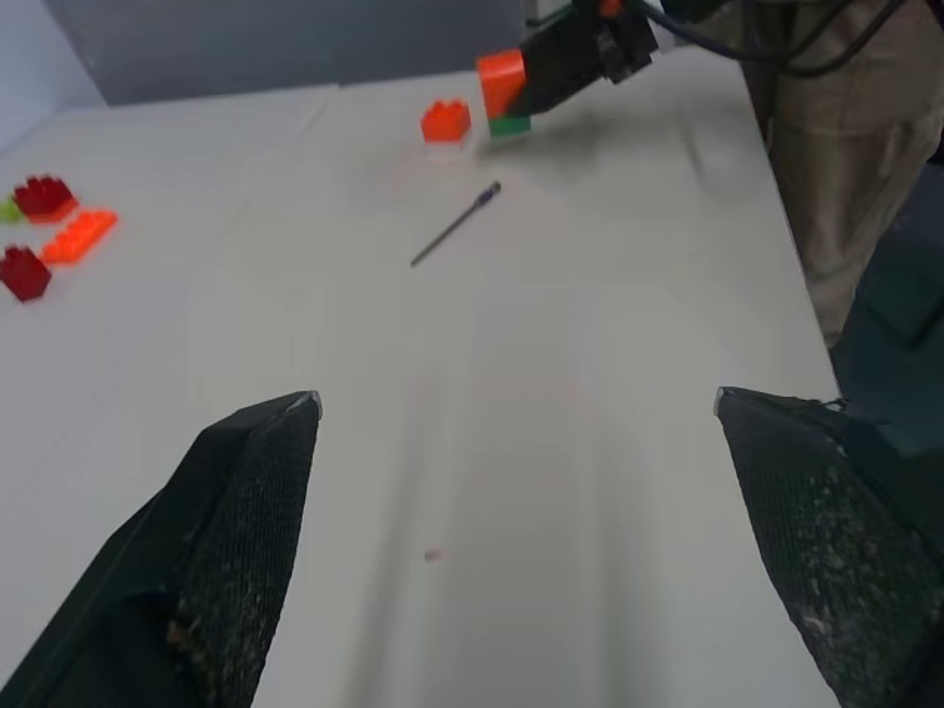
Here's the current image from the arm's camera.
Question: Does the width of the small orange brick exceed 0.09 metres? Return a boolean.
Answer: False

